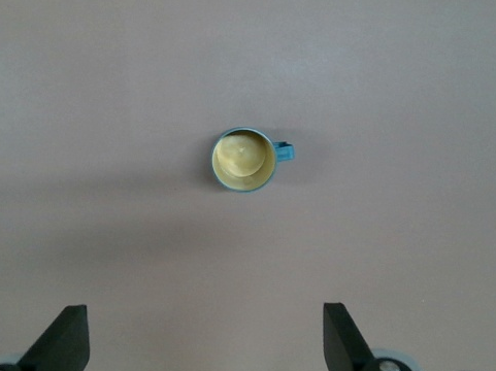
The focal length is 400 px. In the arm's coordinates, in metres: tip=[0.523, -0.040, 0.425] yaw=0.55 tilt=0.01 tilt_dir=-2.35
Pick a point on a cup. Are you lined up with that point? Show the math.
Cup: at (246, 158)
Where the gripper would land: (226, 170)
Offset right in the picture: about 0.031 m
Offset up in the picture: about 0.018 m
Picture right, in the arm's axes = (cos(yaw), sin(yaw)) = (cos(0.55), sin(0.55)) = (0.853, 0.523)
Picture up, in the arm's axes = (-sin(yaw), cos(yaw)) = (-0.523, 0.853)
Move = offset right * picture right + offset up * picture up = 0.031 * (0.853, 0.523) + 0.018 * (-0.523, 0.853) = (0.017, 0.032) m
Target = tip + move = (0.523, -0.040) + (0.017, 0.032) = (0.540, -0.008) m
Length of the move = sqrt(0.017^2 + 0.032^2) = 0.036 m
Lined up (within 0.02 m)? 0.036 >= 0.02, so no
